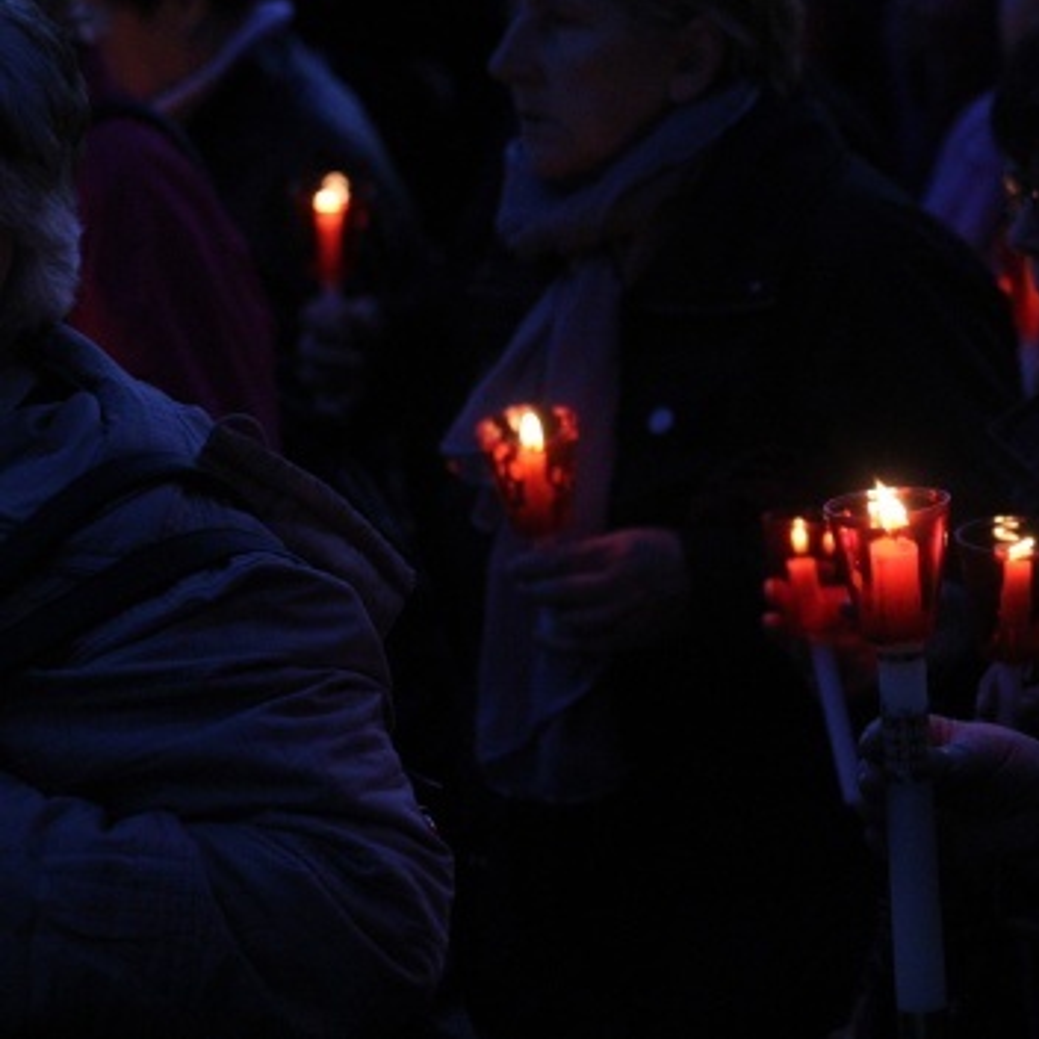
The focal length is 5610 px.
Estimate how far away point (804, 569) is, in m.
6.707
